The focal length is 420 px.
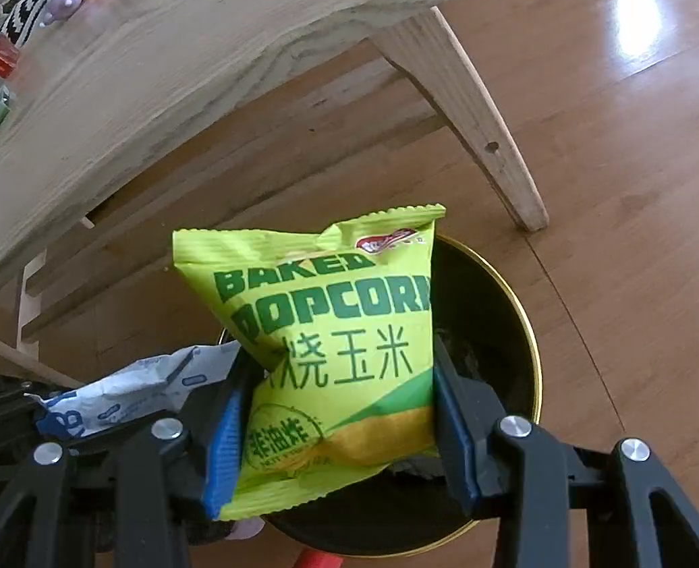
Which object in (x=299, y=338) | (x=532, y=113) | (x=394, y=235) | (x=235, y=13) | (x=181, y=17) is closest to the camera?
(x=299, y=338)

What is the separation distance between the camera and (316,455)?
0.316 ft

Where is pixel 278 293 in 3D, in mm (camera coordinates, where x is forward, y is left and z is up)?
(102, 17, -2)

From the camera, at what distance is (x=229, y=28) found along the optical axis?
153 mm

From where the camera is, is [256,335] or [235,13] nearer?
[256,335]

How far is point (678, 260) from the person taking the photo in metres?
0.454

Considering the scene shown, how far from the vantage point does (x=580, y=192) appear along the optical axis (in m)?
0.541

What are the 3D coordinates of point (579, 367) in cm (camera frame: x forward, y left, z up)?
(47.8, -30.1, -11.4)

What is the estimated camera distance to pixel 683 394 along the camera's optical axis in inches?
15.87

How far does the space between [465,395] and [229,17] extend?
18.4 cm

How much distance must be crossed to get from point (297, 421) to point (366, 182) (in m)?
0.621

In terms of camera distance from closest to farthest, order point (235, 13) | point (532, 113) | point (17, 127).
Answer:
point (235, 13) < point (17, 127) < point (532, 113)

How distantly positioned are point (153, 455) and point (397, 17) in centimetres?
15.7

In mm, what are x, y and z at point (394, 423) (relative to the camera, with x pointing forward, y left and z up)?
(96, -11, -34)

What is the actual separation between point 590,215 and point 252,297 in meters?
0.576

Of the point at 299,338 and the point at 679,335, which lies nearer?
the point at 299,338

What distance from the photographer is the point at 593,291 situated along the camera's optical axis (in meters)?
0.497

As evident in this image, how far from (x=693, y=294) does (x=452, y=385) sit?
566 mm

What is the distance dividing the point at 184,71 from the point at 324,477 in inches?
6.53

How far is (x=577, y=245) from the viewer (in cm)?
52.3

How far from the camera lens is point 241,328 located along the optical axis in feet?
0.330

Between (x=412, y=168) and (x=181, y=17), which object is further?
(x=412, y=168)

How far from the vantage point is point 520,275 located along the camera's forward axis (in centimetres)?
54.2
